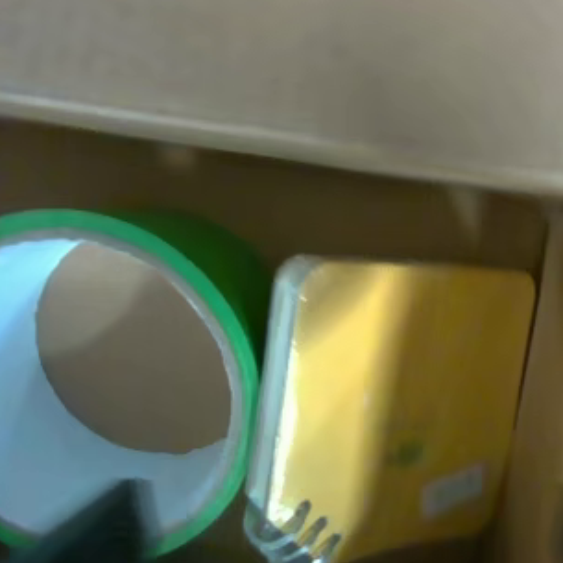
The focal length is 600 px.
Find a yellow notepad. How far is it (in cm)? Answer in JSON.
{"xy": [397, 336], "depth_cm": 15.0}
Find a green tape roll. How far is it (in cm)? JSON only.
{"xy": [17, 462], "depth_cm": 16.8}
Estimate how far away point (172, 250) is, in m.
0.138
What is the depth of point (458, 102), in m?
0.082
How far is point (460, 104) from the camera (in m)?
0.082
